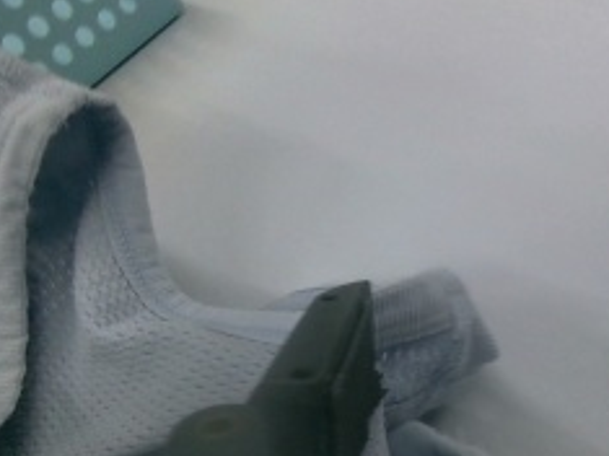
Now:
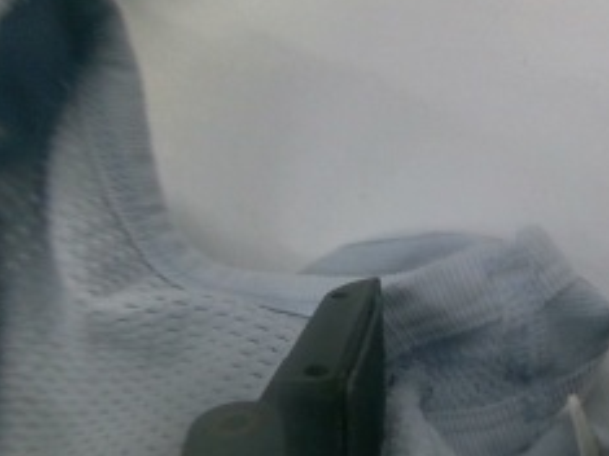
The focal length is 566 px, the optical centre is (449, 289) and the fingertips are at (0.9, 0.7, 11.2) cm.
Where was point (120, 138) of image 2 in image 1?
[128, 216]
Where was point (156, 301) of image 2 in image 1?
[146, 330]
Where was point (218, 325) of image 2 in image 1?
[194, 346]
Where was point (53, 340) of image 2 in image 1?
[70, 364]
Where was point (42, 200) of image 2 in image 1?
[68, 263]
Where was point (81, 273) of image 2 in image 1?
[92, 310]
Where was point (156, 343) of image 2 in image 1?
[138, 363]
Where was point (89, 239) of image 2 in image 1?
[99, 286]
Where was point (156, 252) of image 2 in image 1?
[150, 295]
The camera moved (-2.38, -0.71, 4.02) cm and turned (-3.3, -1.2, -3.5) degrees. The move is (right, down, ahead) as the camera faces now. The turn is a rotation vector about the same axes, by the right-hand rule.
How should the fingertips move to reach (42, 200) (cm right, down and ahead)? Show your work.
Match in image 1: (68, 263)
Lens distortion: too large to triangulate
Depth: about 11.8 cm
Right of the camera = (x - centre x) * depth / focal length = (42 - 449) * 11.8 / 566 = -8.5 cm
Down from the camera = (y - centre y) * depth / focal length = (200 - 289) * 11.8 / 566 = -1.9 cm
From the fingertips = (right, down, depth) - fingertips = (-8.5, -1.9, 11.8) - (0.9, 0.7, 11.2) = (-9.4, -2.6, 0.6) cm
If I closed now, would that point be between the fingertips? no
